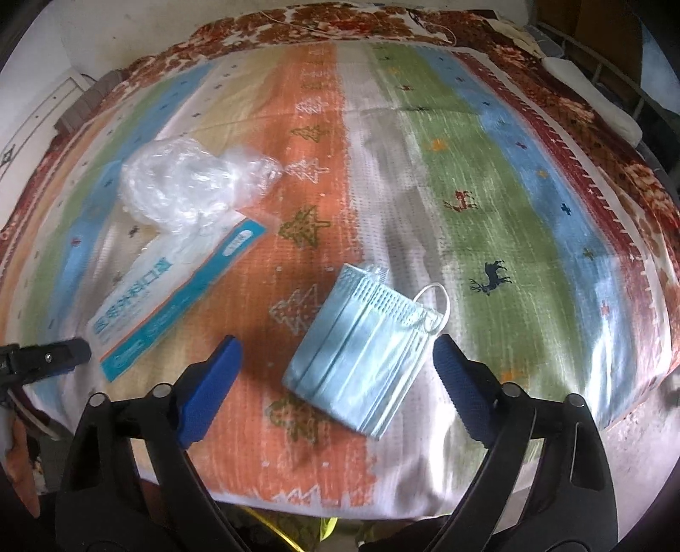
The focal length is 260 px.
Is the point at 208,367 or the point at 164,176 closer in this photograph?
the point at 208,367

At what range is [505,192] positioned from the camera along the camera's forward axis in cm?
21.7

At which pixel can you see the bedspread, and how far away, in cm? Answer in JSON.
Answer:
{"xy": [425, 178], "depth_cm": 22.9}

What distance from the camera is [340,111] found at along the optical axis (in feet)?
0.949

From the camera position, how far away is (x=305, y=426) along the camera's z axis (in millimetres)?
137

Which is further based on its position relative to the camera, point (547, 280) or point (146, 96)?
point (146, 96)

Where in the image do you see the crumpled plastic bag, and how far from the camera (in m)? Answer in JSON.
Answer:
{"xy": [182, 191], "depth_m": 0.158}

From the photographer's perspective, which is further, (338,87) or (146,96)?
(146,96)

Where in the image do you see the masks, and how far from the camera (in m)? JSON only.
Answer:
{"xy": [364, 352], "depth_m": 0.132}

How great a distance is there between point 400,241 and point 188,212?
167 mm

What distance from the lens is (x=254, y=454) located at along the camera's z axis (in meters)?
0.127

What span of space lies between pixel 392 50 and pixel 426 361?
635mm

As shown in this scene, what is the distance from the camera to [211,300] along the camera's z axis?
176 mm

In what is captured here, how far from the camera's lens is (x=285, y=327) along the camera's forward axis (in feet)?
0.554

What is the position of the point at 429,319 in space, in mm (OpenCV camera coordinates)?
(54, 30, 144)

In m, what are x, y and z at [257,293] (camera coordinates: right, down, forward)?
(-0.057, 0.018, 0.181)

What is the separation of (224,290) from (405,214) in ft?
0.512

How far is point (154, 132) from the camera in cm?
32.3

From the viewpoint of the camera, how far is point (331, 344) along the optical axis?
131mm

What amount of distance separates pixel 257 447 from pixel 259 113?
1.213 ft
